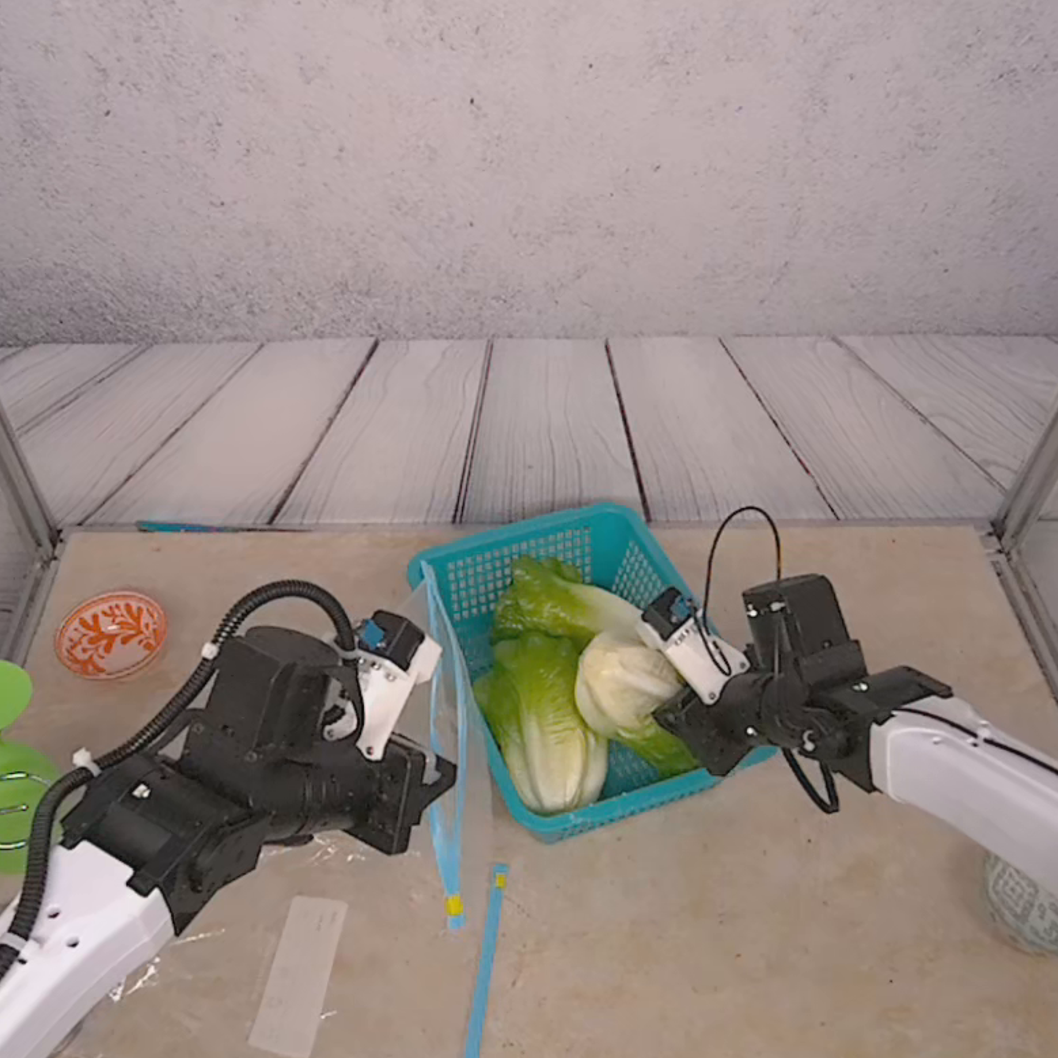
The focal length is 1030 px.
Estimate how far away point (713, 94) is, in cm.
89.4
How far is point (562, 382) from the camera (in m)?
1.122
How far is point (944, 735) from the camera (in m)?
0.605
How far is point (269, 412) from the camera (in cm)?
115.4
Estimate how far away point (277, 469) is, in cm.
121.7
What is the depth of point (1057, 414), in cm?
113.8
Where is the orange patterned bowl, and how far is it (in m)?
(106, 634), 1.100 m
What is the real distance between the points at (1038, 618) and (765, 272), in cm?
53.8
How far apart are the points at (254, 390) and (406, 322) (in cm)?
19.2
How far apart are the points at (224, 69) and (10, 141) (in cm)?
21.0
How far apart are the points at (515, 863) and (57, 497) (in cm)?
71.4
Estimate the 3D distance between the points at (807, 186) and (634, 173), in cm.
16.3
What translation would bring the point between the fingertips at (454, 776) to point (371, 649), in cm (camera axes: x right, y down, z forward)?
-5.2, -9.5, -8.3
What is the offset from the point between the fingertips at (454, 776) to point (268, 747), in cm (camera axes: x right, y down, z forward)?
-10.2, -4.4, -16.8
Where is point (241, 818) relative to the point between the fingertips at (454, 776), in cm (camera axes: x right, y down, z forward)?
-11.0, -1.1, -19.8
